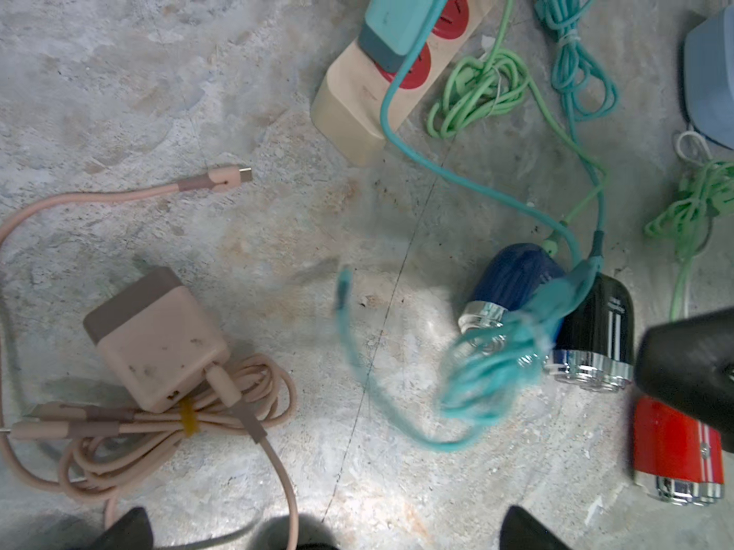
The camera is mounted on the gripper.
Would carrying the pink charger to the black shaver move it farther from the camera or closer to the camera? Farther
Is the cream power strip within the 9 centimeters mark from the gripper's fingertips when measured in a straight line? No
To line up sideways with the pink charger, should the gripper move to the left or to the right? Left
